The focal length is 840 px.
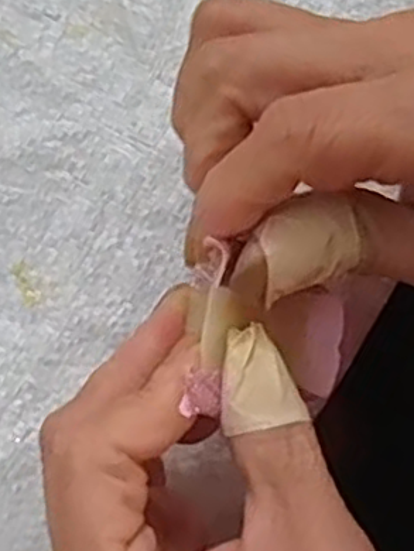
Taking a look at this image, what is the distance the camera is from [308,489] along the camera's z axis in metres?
0.18

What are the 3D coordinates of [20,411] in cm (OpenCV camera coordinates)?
(-5.6, 4.0, 24.7)

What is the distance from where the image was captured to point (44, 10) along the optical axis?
0.28 m

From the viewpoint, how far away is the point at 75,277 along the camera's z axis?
261 millimetres

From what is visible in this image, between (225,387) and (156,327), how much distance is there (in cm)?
2.5

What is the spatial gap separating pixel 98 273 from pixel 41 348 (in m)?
0.03

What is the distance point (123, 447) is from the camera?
0.18m

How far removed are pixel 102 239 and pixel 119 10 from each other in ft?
0.26

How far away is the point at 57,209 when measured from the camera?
0.870ft

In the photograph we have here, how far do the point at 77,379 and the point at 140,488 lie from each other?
0.261 ft

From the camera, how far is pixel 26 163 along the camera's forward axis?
266 mm

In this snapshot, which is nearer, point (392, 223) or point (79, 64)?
point (392, 223)

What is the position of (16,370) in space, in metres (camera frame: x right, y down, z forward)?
(-0.058, 0.029, 0.252)

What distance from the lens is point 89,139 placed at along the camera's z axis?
0.27 metres

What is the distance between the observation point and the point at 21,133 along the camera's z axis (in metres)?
0.27

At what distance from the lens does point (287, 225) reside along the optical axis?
0.19 m

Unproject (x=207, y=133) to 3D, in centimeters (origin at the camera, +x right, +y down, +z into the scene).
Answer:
(0.0, -3.2, 19.0)

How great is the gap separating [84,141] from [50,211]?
0.03 meters

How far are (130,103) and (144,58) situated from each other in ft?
0.05
